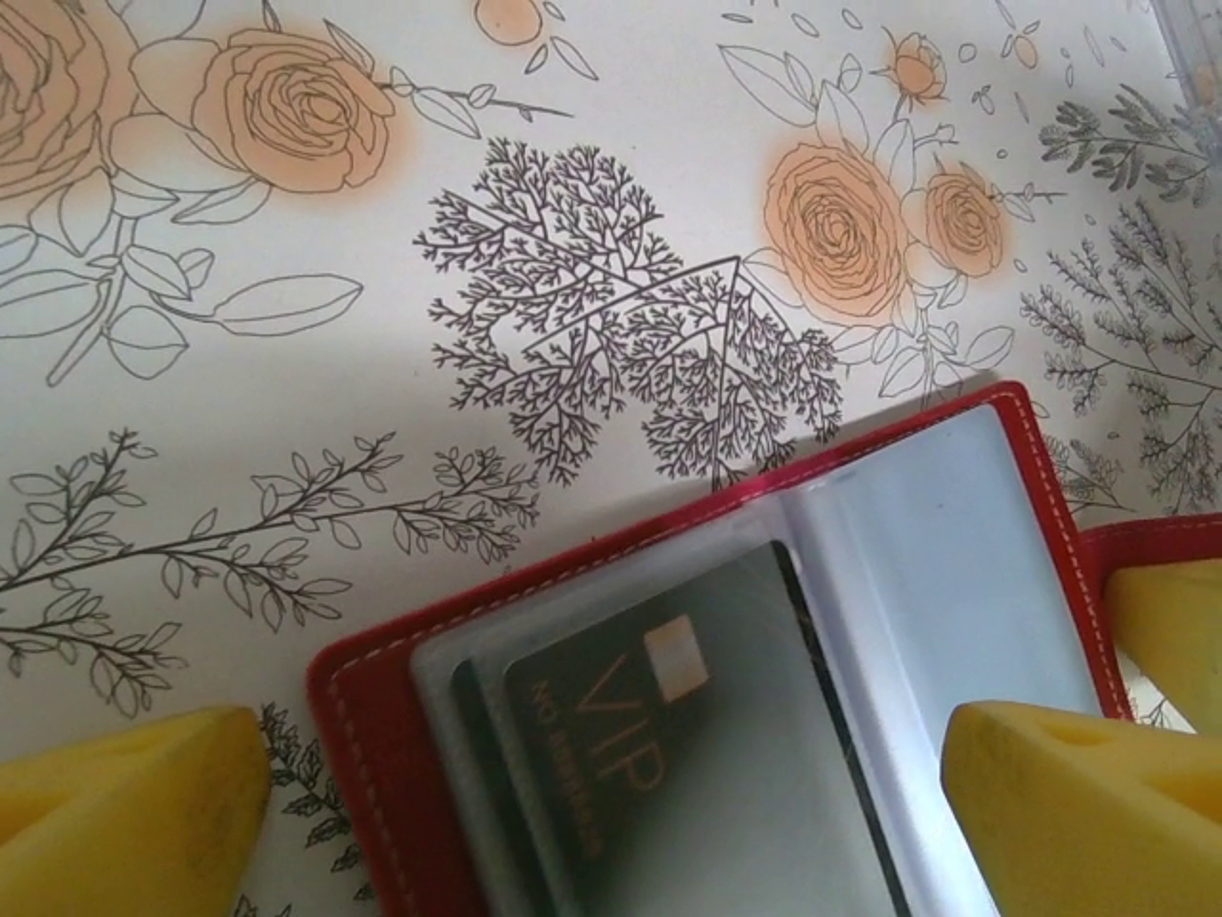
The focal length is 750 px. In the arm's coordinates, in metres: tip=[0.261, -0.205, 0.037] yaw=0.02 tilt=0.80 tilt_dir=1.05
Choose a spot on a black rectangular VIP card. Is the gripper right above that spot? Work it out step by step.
Black rectangular VIP card: pixel (671, 763)
Going straight down, the gripper lands at: (581, 718)
Gap right in the picture ≈ 0.015 m
Gap up in the picture ≈ -0.007 m
Picture right, in the arm's axes = (cos(yaw), sin(yaw)) = (cos(0.02), sin(0.02)) = (1.000, 0.020)
Picture up, in the arm's axes = (-sin(yaw), cos(yaw)) = (-0.020, 1.000)
Move = gap right × picture right + gap up × picture up = 0.015 × (1.000, 0.020) + (-0.007) × (-0.020, 1.000) = (0.015, -0.007) m
Goal = tip + move = (0.261, -0.205) + (0.015, -0.007) = (0.276, -0.212) m
Length of the move = √(0.015² + (-0.007)²) = 0.017 m
Lined up (within 0.02 m)? 0.017 < 0.02, so yes
